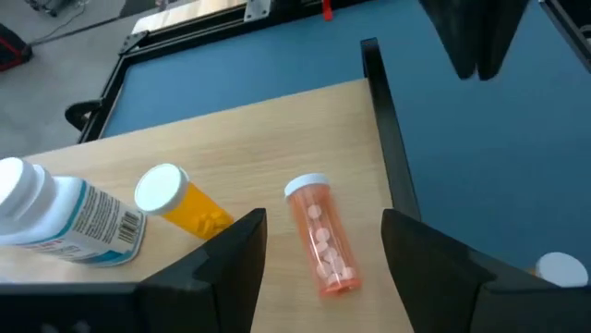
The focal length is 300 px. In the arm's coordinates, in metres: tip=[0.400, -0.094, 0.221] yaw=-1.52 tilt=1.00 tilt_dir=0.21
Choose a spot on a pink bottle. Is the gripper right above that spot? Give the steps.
Pink bottle: at (322, 242)
Spot straight below the gripper: (343, 265)
Error right in the image ≈ -0.009 m
Error up in the image ≈ 0.013 m
Image right, in the arm's axes = (cos(yaw), sin(yaw)) = (cos(-1.52), sin(-1.52)) = (0.051, -0.999)
Image up, in the arm's axes = (-sin(yaw), cos(yaw)) = (0.999, 0.051)
Move = error right · image right + error up · image up = -0.009 · (0.051, -0.999) + 0.013 · (0.999, 0.051) = (0.013, 0.010) m
Target = tip + move = (0.400, -0.094) + (0.013, 0.010) = (0.413, -0.084) m
Distance to move = √(0.013² + 0.010²) = 0.016 m
Lined up (within 0.02 m)? 0.016 < 0.02, so yes
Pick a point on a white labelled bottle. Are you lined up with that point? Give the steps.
White labelled bottle: at (64, 213)
Spot straight below the gripper: (343, 265)
Error right in the image ≈ -0.135 m
Error up in the image ≈ 0.023 m
Image right, in the arm's axes = (cos(yaw), sin(yaw)) = (cos(-1.52), sin(-1.52)) = (0.051, -0.999)
Image up, in the arm's axes = (-sin(yaw), cos(yaw)) = (0.999, 0.051)
Move = error right · image right + error up · image up = -0.135 · (0.051, -0.999) + 0.023 · (0.999, 0.051) = (0.016, 0.136) m
Target = tip + move = (0.400, -0.094) + (0.016, 0.136) = (0.416, 0.042) m
Distance to move = √(0.016² + 0.136²) = 0.137 m
Lined up (within 0.02 m)? 0.137 ≥ 0.02, so no
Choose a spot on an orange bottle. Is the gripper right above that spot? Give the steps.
Orange bottle: at (180, 200)
Spot straight below the gripper: (343, 265)
Error right in the image ≈ -0.067 m
Error up in the image ≈ 0.021 m
Image right, in the arm's axes = (cos(yaw), sin(yaw)) = (cos(-1.52), sin(-1.52)) = (0.051, -0.999)
Image up, in the arm's axes = (-sin(yaw), cos(yaw)) = (0.999, 0.051)
Move = error right · image right + error up · image up = -0.067 · (0.051, -0.999) + 0.021 · (0.999, 0.051) = (0.018, 0.068) m
Target = tip + move = (0.400, -0.094) + (0.018, 0.068) = (0.418, -0.026) m
Distance to move = √(0.018² + 0.068²) = 0.070 m
Lined up (within 0.02 m)? 0.070 ≥ 0.02, so no
